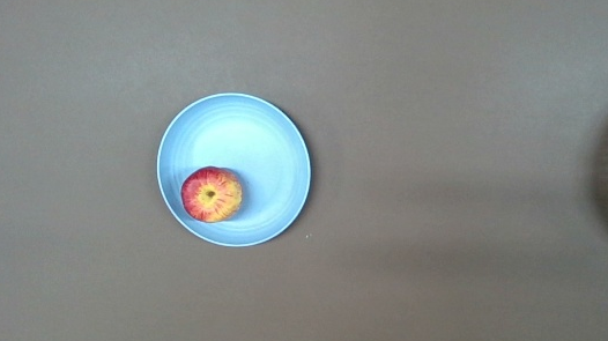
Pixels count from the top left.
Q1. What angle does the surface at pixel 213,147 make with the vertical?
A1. Approximately 89°

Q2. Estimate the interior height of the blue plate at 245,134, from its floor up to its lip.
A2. Approximately 2.0 cm

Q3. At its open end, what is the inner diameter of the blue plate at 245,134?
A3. Approximately 18.7 cm

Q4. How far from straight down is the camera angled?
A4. Approximately 7°

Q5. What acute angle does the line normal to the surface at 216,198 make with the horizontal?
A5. Approximately 83°

